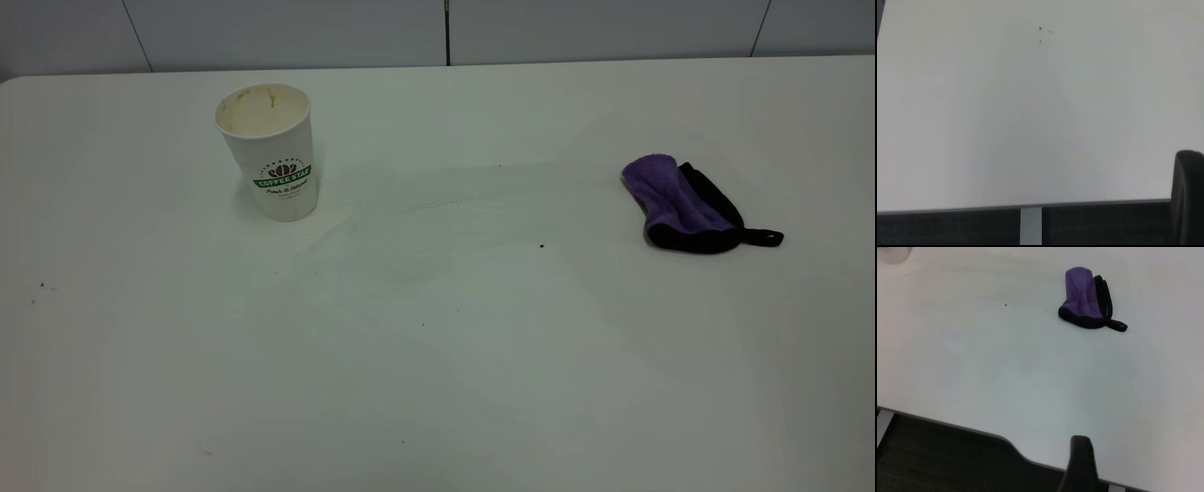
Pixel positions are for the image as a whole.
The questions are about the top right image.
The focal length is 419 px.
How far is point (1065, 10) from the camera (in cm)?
58.9
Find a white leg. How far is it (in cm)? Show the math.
Pixel: (1030, 227)
Endpoints: (1020, 225), (1041, 225)
Apparent size = 1041 − 1020 = 21 px
Real size ≈ 5.8 cm
Distance from the camera = focal length × real size ÷ apparent size = 419 × 5.8 ÷ 21 = 115.7 cm
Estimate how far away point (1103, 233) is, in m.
1.186
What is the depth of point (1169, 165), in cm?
48.2
